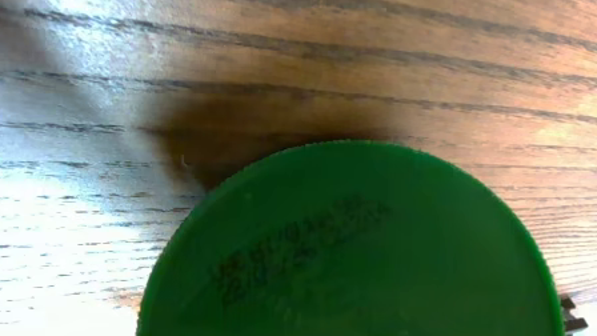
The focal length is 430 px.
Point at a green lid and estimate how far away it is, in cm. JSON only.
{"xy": [351, 324], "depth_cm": 6.5}
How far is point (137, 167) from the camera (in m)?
0.08
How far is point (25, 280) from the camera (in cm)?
9.1
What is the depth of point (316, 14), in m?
0.07
